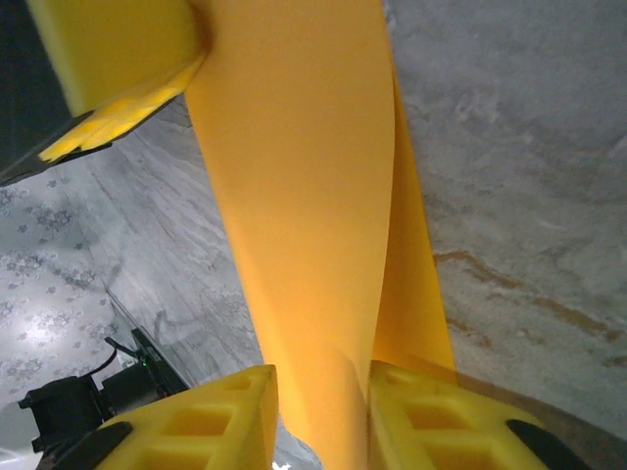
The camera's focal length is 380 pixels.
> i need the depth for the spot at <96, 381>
~49.3 cm.
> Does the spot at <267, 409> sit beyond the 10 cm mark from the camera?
No.
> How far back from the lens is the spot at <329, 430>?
~14.6 cm.
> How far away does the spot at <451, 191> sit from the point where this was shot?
~7.2 cm.
